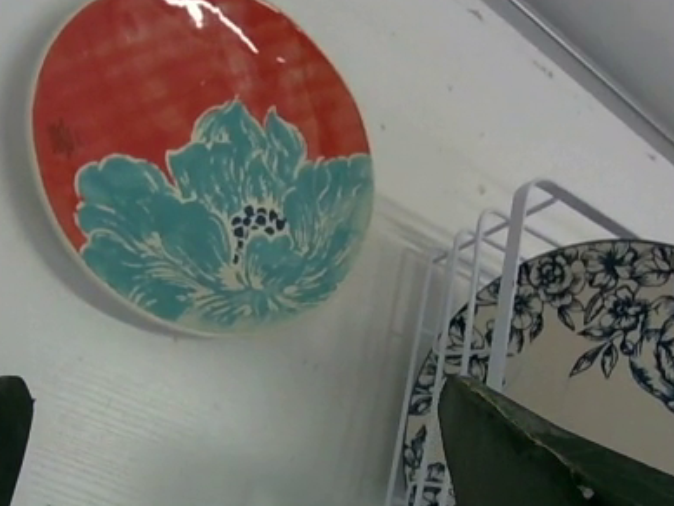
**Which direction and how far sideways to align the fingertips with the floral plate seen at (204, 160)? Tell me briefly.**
Close to 2.4cm left.

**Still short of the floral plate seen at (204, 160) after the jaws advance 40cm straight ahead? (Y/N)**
N.

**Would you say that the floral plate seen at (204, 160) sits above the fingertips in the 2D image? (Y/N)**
Y.

